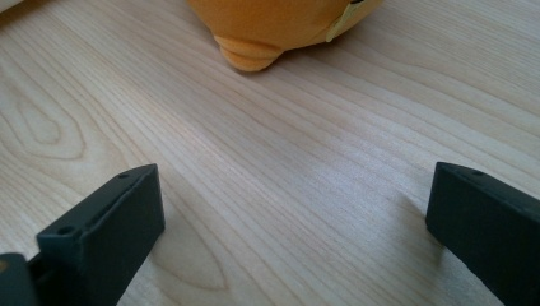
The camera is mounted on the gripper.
lens-to-surface at (x=333, y=52) distance = 14 cm.
dist the surface at (x=282, y=185) to the surface at (x=329, y=54) = 7 cm.
line length the surface at (x=315, y=160) to the surface at (x=333, y=52) = 6 cm.
